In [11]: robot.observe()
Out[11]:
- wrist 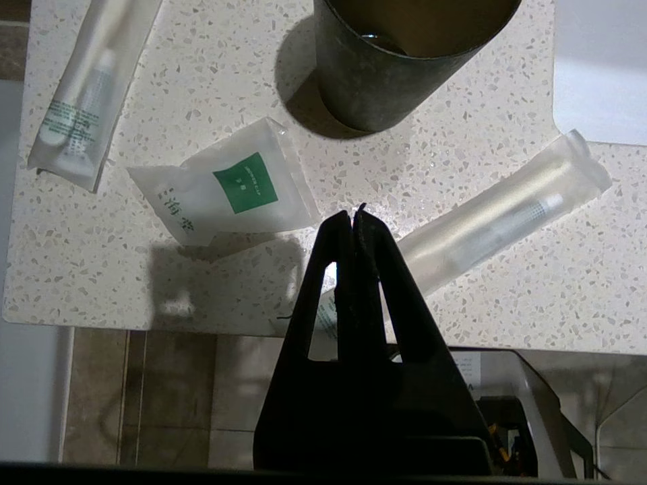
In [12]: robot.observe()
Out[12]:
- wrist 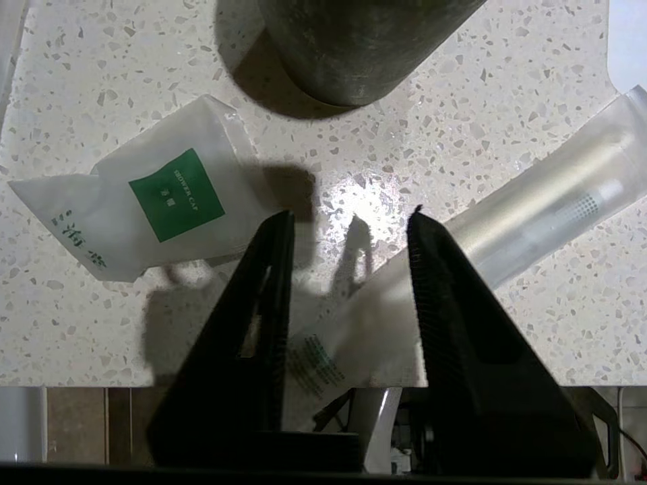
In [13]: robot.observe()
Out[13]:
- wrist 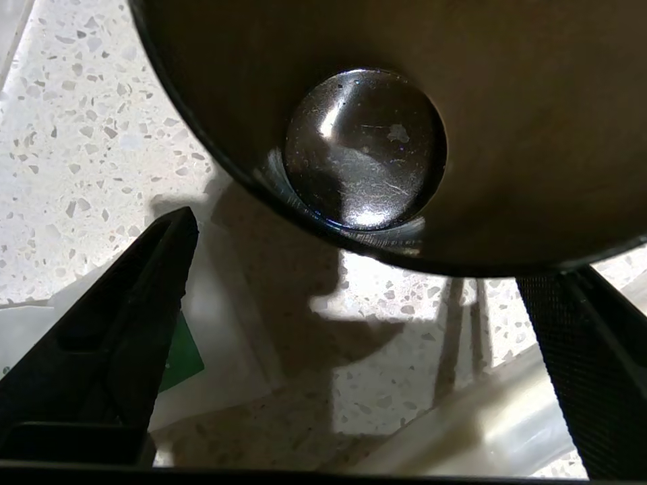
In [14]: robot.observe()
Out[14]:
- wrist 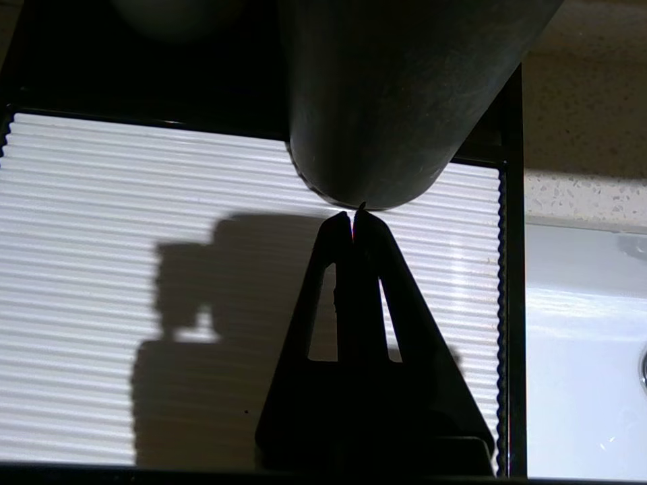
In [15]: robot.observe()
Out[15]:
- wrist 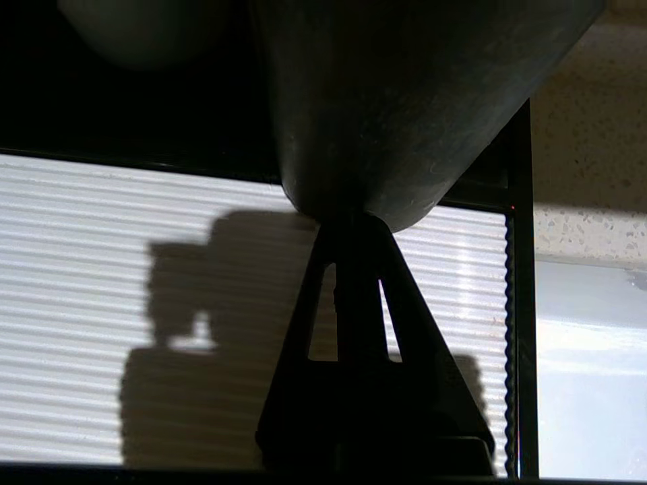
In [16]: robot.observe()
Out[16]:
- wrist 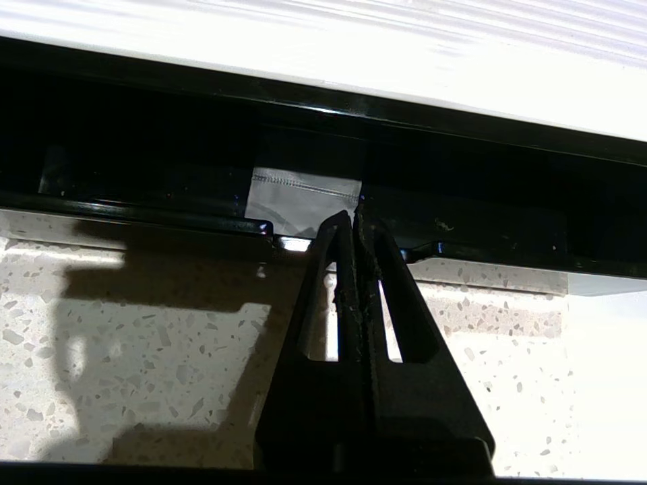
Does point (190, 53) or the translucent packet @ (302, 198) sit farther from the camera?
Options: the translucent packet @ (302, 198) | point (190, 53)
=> the translucent packet @ (302, 198)
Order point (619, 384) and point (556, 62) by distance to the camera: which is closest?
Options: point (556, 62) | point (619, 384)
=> point (556, 62)
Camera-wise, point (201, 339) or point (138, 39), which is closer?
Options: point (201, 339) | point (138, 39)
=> point (138, 39)
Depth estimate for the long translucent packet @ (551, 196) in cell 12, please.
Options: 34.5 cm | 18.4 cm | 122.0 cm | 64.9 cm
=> 18.4 cm
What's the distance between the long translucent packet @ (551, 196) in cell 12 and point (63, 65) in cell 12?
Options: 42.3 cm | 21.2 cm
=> 21.2 cm
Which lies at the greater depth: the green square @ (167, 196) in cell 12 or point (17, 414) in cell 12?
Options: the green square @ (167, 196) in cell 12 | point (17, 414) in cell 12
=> point (17, 414) in cell 12
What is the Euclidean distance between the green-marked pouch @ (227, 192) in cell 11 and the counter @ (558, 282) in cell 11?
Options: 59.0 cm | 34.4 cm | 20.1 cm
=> 20.1 cm
